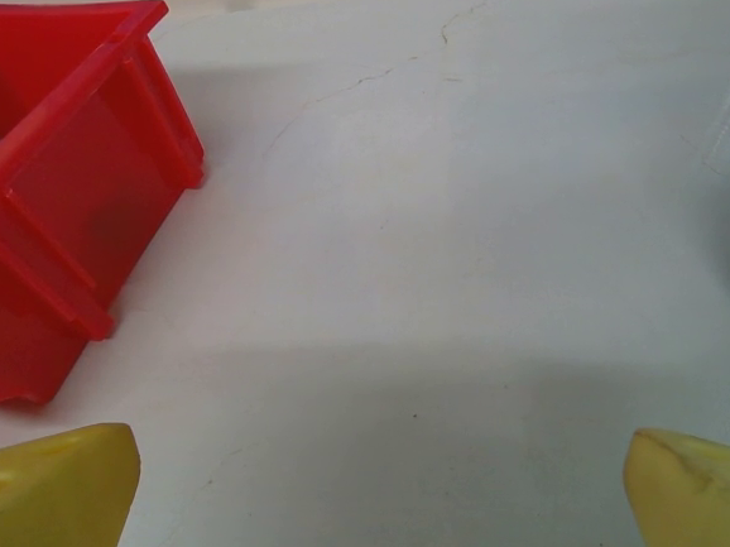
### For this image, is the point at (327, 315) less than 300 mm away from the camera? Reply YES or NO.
YES

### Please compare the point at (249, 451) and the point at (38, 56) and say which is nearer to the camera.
point at (249, 451)

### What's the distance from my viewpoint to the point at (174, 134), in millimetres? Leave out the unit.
233

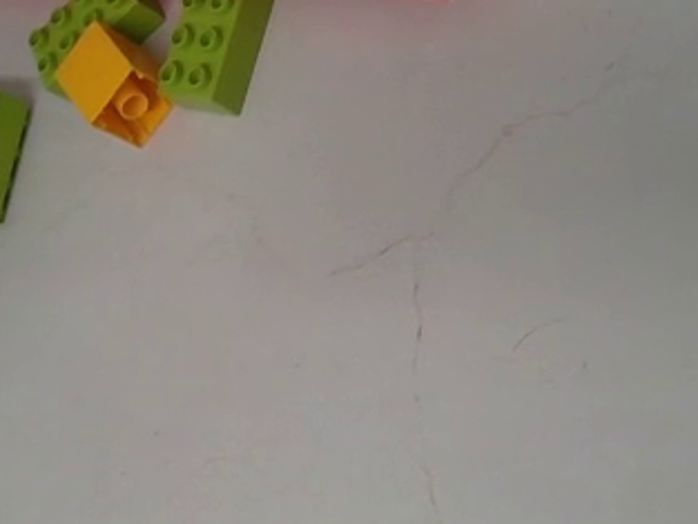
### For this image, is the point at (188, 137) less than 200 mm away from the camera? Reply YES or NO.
NO

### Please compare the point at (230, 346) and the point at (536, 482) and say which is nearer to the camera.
point at (536, 482)

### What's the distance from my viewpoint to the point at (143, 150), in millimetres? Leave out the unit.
398

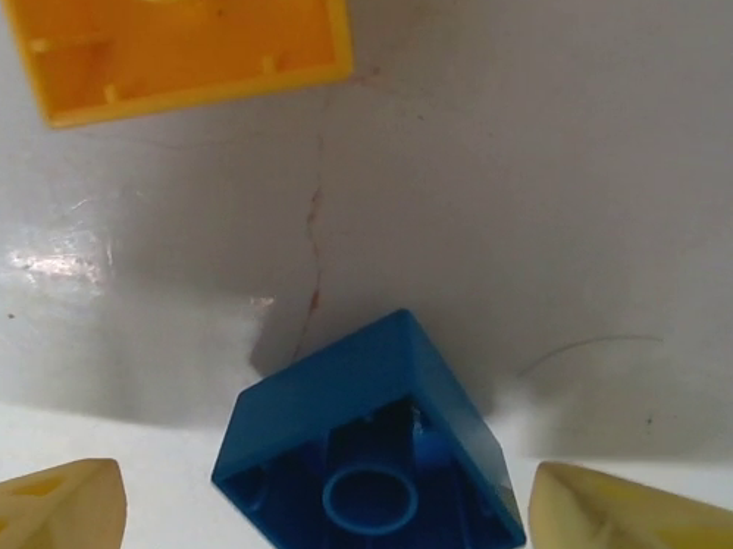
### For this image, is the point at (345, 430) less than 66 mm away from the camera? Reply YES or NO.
NO

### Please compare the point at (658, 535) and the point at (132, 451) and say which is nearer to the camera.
point at (658, 535)

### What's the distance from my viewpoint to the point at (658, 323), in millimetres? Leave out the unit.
93

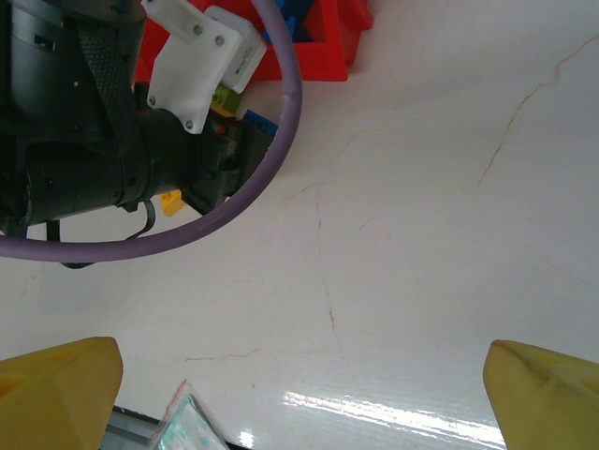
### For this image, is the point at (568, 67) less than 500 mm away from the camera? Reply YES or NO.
YES

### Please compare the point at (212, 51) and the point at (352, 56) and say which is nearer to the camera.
point at (212, 51)

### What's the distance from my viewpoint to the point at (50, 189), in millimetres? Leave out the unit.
177

